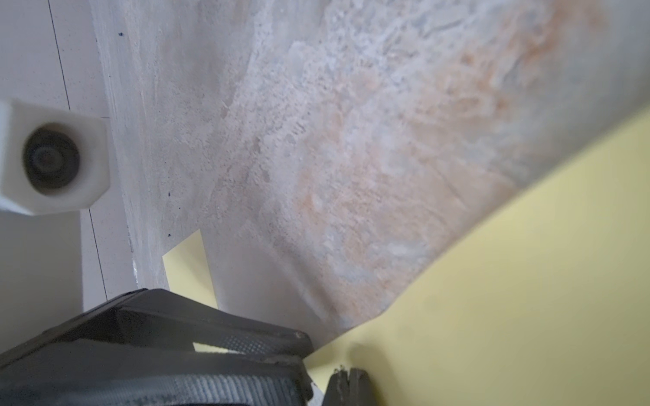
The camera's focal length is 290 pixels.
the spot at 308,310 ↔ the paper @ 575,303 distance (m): 0.089
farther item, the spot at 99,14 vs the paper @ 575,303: spot at 99,14
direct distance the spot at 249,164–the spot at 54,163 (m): 0.065
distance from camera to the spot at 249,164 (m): 0.139
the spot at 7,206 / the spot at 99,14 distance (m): 0.431
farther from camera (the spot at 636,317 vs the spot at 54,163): spot at 54,163
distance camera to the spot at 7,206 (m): 0.093
